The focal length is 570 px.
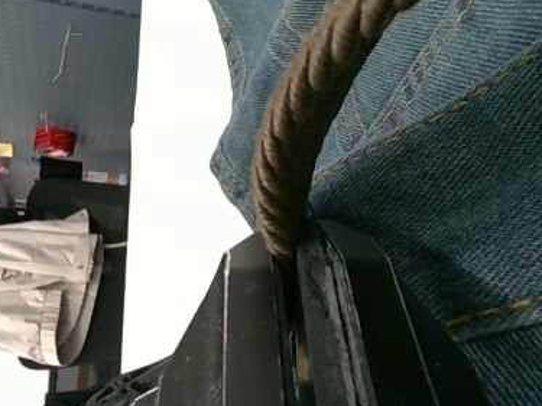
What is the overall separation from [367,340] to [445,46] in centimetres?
6.8

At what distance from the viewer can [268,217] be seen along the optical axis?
8.1 centimetres

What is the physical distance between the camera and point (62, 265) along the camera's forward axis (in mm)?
1083

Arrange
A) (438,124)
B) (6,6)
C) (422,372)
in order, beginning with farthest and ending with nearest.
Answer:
1. (6,6)
2. (438,124)
3. (422,372)

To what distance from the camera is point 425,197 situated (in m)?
0.100

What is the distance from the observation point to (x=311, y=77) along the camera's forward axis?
69 millimetres

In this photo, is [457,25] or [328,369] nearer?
[328,369]

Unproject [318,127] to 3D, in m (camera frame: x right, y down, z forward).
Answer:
(0.006, -0.010, 0.074)

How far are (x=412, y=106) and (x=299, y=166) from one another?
0.155ft

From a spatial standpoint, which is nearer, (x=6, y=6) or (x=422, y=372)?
(x=422, y=372)

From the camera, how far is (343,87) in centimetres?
7.0

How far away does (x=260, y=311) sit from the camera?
2.76 inches

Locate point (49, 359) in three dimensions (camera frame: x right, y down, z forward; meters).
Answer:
(-0.406, 0.286, 1.028)

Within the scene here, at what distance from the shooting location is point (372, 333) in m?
0.066

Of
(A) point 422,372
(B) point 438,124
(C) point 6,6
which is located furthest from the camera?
(C) point 6,6

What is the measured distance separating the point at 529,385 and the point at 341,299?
0.123 feet

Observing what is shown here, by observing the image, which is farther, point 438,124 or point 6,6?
point 6,6

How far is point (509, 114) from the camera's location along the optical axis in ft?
0.293

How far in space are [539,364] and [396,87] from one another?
6.4 cm

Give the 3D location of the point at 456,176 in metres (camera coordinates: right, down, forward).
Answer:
(0.032, -0.004, 0.097)

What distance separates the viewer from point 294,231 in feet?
0.271

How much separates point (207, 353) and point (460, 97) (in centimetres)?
6.2
